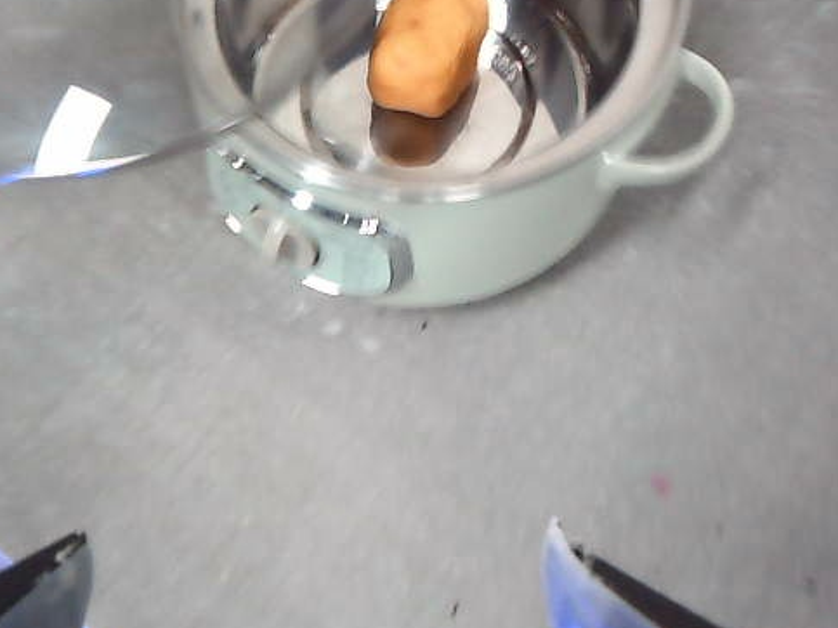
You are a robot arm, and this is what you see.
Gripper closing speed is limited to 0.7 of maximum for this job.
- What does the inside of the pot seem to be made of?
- Shiny metal, likely stainless steel
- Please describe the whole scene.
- A pale green pot with a shiny metal interior sits on a grey surface, with a lumpy orange-brown item that looks like a potato in or just above it. The pot has a loop handle on the right and a control panel with a knob on the front, and a clear, shiny edge shows at the left. Two gripper fingertips with blue and black parts show at the bottom corners.
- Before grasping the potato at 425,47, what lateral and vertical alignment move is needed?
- right 4.8 cm / up 9.6 cm
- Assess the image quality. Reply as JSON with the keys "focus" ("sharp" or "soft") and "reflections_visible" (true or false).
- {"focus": "soft", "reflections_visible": true}
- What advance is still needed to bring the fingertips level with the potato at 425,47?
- 33.8 cm
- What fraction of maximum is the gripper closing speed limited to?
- 0.7 of maximum
